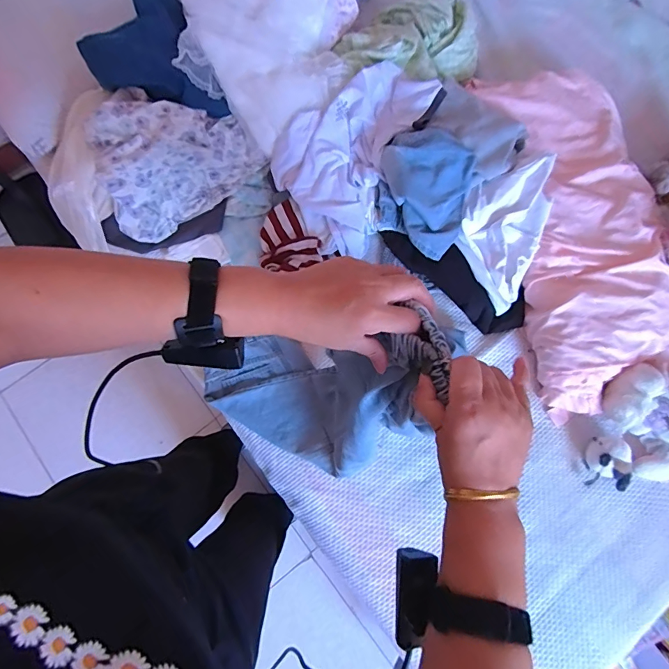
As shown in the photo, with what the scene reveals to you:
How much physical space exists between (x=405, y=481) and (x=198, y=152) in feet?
2.81

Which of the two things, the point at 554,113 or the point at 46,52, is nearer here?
the point at 554,113

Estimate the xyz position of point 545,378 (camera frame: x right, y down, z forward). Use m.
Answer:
(0.456, 0.096, 0.904)

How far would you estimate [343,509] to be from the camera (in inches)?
34.37

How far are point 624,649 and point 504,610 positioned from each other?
815 mm

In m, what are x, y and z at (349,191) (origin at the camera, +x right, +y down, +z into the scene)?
(0.034, -0.329, 0.958)

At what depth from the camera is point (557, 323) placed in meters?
0.88

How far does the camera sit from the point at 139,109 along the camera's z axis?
86.8cm

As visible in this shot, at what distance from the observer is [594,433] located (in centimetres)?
87.7

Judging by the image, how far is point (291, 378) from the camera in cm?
92.6

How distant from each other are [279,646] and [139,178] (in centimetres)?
135.2

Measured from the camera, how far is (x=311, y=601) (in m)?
1.28

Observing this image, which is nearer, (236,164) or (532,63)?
(236,164)

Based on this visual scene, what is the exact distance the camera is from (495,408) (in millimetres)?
322

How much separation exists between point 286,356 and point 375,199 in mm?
423

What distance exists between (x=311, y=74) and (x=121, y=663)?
112.8 centimetres

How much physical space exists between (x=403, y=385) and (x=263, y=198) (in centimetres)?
74.2

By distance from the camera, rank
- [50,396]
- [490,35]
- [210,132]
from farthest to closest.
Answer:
[50,396], [490,35], [210,132]

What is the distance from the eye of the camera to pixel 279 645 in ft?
4.13

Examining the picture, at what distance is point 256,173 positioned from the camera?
3.339 feet

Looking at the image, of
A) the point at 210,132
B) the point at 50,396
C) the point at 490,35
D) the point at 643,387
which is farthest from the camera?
the point at 50,396

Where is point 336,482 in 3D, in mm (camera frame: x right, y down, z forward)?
(5, 311, 878)
